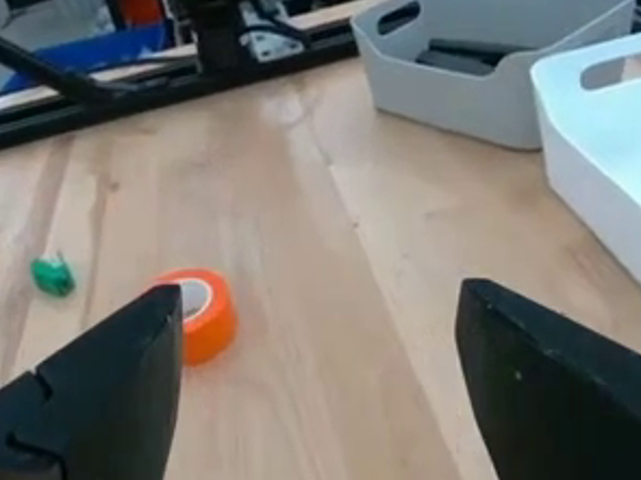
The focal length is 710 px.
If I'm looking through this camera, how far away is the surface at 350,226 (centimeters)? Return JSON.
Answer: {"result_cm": 49.1}
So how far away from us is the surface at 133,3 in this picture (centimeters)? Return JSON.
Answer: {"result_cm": 271.3}
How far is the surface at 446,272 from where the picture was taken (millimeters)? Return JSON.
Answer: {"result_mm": 436}
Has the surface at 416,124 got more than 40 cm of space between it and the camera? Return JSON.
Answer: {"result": true}
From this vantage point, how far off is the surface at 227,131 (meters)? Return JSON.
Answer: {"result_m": 0.657}
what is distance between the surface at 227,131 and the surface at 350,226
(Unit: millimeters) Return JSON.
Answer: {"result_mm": 220}
